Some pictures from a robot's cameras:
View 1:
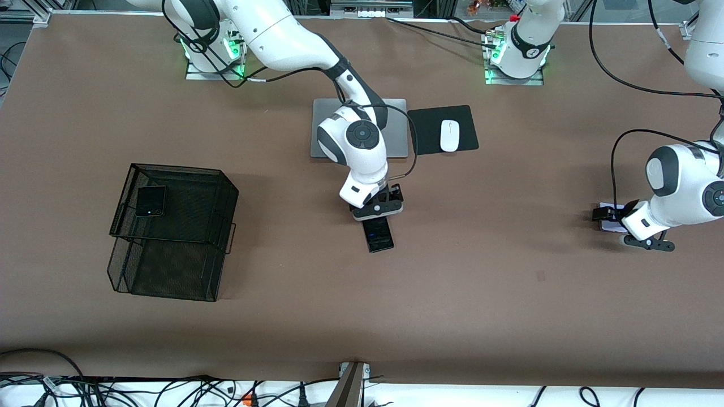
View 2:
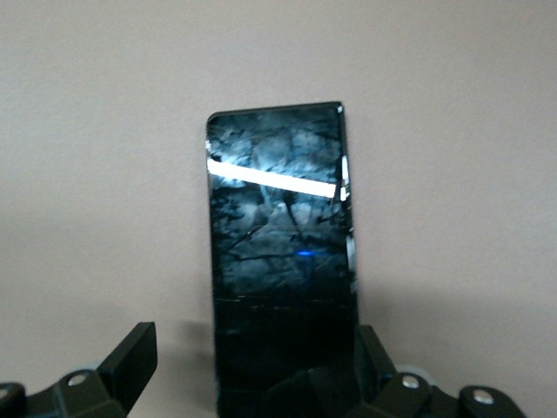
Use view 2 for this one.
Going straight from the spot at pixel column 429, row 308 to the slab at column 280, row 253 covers 0.081 m.
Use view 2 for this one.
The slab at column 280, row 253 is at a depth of 0.166 m.
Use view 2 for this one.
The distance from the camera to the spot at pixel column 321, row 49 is 0.182 m.
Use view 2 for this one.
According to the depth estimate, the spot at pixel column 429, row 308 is 0.170 m from the camera.
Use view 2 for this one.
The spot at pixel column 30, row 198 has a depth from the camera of 0.190 m.
